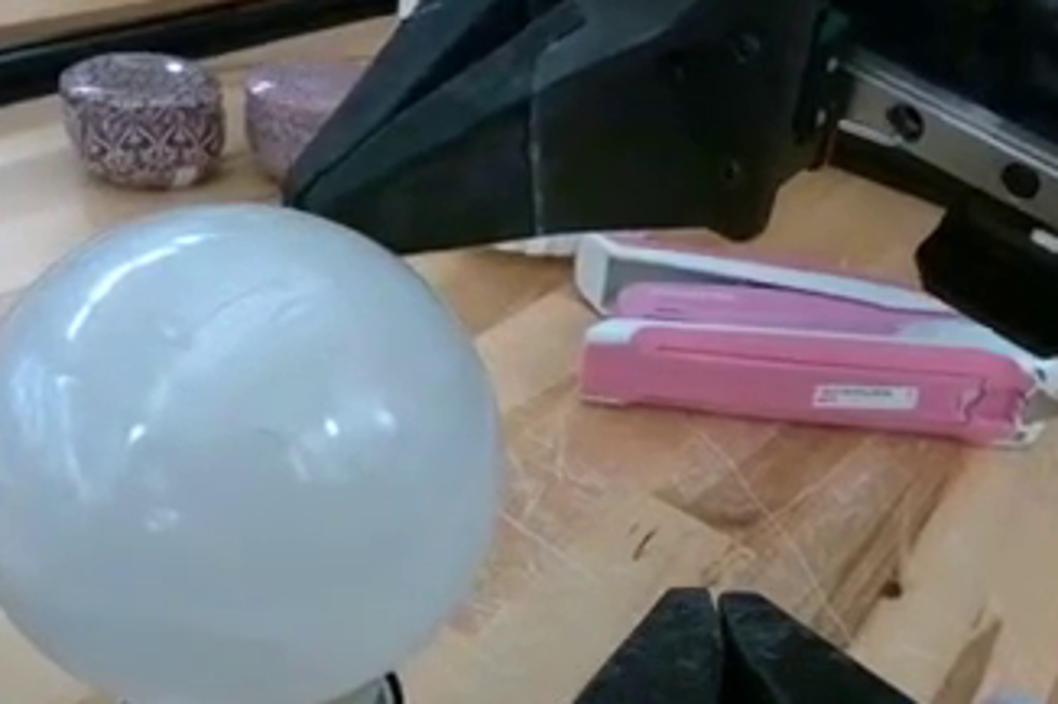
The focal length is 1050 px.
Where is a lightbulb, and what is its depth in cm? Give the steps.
Location: (228, 462)
Opposite edges: (13, 313), (440, 626)
Size in the image = √((440 − 13)² + (626 − 313)²) = 529 px
Actual size ≈ 5.5 cm
Distance from the camera = focal length × actual size / size in the image = 1050 × 5.5 / 529 = 10.9 cm
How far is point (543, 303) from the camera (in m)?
0.405
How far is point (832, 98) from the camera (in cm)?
16.5
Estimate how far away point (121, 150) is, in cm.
41.2
